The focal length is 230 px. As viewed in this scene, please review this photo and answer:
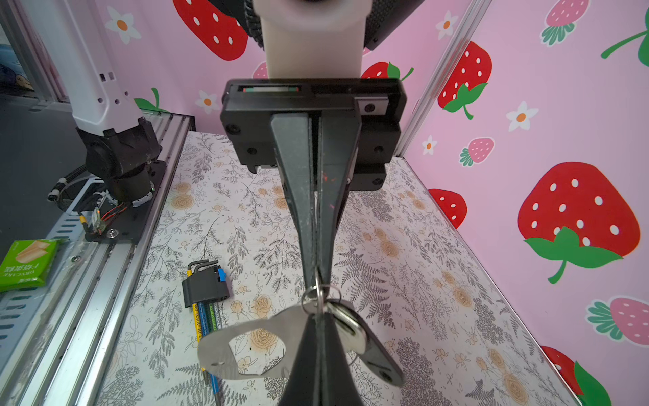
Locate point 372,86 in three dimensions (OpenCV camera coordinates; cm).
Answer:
(2.9, -5.8, 12.8)

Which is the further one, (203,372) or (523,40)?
(523,40)

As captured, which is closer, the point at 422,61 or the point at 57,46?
the point at 57,46

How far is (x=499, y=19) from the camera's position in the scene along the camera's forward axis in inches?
23.06

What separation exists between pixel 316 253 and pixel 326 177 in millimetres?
33

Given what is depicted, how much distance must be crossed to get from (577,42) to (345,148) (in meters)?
0.656

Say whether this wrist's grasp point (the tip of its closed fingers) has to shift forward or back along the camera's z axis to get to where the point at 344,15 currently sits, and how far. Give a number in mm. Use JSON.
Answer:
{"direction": "back", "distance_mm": 21}

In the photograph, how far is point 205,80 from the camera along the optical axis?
62.0cm

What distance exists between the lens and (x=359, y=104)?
5.10 inches

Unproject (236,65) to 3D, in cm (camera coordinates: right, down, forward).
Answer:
(-22.8, -33.3, 61.2)

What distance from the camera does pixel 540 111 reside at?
497mm

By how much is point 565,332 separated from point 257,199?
2.199 ft

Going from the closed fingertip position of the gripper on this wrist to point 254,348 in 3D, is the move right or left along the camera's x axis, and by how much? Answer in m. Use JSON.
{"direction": "left", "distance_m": 0.093}

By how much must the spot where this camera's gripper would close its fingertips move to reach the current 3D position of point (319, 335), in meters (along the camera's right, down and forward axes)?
(0.001, -0.006, -0.015)

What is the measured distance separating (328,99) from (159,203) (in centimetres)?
45.8

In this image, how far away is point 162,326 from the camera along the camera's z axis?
31.3 centimetres

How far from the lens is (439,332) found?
16.35 inches

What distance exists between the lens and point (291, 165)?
108 mm

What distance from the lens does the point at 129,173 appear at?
38.3 centimetres

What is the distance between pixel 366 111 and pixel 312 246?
0.081 m

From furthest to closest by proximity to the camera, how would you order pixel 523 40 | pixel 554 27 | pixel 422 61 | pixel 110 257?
pixel 422 61, pixel 523 40, pixel 554 27, pixel 110 257

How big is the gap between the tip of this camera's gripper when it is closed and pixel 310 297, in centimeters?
1.2

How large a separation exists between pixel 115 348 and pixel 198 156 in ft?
1.297

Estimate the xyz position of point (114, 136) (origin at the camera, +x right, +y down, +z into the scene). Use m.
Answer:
(-0.290, -0.080, 0.319)

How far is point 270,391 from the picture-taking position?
0.970 ft

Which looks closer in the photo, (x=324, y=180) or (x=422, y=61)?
(x=324, y=180)

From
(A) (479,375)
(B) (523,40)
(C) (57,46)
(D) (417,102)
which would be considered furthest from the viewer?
(D) (417,102)
